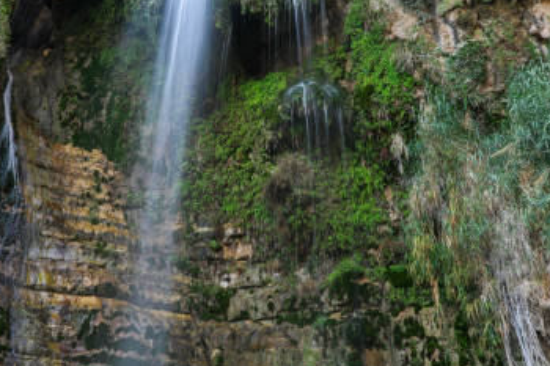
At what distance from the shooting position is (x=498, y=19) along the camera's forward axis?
25.9 ft

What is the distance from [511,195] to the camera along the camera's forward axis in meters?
5.98

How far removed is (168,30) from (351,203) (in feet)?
16.7

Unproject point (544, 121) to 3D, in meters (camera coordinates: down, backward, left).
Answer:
(-0.74, -5.96, -3.20)

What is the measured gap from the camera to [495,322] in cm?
568

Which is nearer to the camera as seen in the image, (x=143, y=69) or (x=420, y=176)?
(x=420, y=176)

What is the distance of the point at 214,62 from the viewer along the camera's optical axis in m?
9.38

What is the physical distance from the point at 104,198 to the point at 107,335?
2486 millimetres

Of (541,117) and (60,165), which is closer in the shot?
(541,117)

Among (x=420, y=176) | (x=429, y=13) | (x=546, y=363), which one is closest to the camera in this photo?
(x=546, y=363)

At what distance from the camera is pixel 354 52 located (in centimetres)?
855

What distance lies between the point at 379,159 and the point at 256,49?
372 cm

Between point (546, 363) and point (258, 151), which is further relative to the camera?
point (258, 151)

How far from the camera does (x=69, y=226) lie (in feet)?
23.3

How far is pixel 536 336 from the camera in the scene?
5.40m

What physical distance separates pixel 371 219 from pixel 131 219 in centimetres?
408

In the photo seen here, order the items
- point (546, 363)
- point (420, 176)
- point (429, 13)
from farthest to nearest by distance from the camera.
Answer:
point (429, 13) → point (420, 176) → point (546, 363)

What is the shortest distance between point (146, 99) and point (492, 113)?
20.0ft

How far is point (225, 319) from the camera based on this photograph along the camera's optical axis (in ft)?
24.0

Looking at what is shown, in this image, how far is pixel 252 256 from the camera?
775 cm

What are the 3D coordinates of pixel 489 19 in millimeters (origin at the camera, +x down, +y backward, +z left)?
(-2667, -7927, -3437)

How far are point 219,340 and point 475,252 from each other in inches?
153

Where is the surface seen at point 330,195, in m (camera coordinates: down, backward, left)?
(0.20, -7.67, -0.88)
